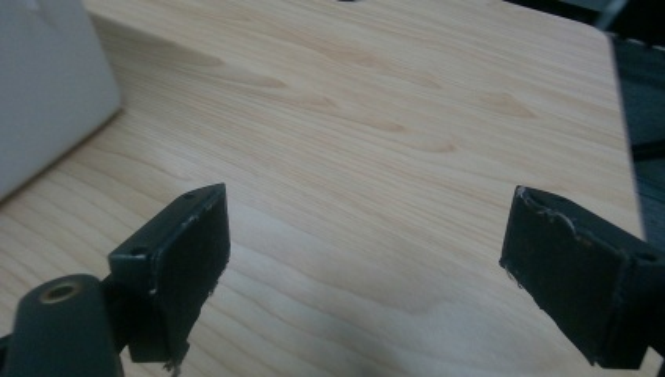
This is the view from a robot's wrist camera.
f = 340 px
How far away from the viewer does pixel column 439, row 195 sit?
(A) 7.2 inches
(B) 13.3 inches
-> A
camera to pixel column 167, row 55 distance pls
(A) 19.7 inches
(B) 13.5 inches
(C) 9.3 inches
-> C
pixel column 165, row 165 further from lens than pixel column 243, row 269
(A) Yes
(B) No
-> A
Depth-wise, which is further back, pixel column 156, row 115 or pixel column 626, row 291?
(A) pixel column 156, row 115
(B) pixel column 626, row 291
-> A
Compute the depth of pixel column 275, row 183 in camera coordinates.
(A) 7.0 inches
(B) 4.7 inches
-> A
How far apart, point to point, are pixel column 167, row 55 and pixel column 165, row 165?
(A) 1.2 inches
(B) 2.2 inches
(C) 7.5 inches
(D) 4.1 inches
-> D
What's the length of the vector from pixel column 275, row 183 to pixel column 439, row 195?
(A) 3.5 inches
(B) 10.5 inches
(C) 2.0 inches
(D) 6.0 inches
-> A
